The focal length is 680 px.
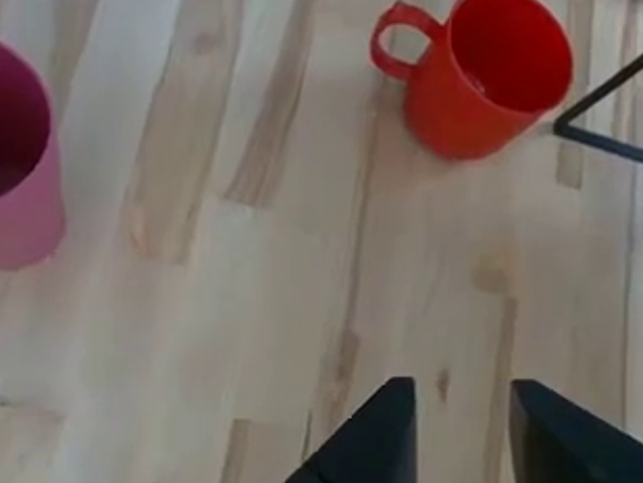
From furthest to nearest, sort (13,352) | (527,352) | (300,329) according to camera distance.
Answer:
(527,352)
(300,329)
(13,352)

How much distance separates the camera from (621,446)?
7.5cm

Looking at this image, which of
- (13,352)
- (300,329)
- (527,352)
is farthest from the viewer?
(527,352)

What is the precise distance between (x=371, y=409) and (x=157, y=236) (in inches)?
13.56

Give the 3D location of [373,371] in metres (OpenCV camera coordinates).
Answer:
(0.034, 0.082, 0.425)

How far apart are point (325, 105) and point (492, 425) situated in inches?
9.53

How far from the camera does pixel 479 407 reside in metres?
0.434

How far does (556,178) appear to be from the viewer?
0.498m

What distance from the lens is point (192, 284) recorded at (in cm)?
41.5

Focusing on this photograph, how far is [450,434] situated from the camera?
42.4cm

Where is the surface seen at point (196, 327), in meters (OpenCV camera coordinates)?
(-0.071, 0.051, 0.408)

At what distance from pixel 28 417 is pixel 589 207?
39.8 cm

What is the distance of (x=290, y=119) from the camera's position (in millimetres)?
459

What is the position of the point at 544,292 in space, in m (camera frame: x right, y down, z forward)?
(0.160, 0.036, 0.470)

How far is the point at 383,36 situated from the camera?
493mm

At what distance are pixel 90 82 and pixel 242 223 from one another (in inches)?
4.81

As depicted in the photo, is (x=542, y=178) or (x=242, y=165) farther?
(x=542, y=178)

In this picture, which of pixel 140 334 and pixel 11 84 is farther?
pixel 140 334

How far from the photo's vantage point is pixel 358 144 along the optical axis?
46.6 centimetres

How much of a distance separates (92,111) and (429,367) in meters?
0.259

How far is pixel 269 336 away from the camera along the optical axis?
1.366 ft

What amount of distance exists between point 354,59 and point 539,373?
0.254 m

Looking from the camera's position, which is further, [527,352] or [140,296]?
[527,352]
